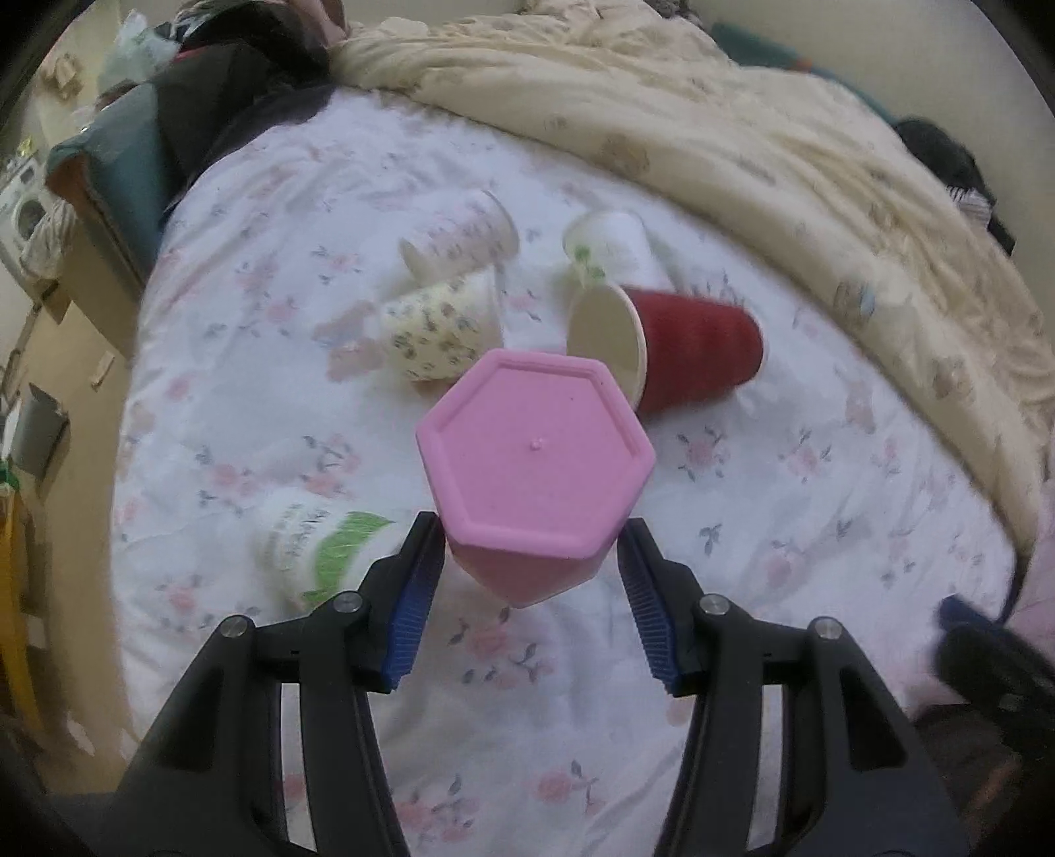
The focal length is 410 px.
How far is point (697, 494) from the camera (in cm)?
24.1
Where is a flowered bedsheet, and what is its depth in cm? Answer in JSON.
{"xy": [808, 495], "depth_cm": 24.2}
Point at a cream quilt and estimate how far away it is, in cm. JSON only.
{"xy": [782, 159], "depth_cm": 36.9}
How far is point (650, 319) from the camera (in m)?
0.198
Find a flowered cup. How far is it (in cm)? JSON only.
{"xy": [441, 328], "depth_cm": 21.4}
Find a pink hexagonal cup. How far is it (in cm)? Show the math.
Location: (536, 453)
Edge pixels: (442, 519), (633, 413)
Size in the image = sqrt((633 - 442)**2 + (519 - 413)**2) = 218 px
Real size ~ 4.7 cm
Distance = focal length * real size / size in the image = 410 * 4.7 / 218 = 8.8 cm
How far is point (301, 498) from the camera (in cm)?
17.2
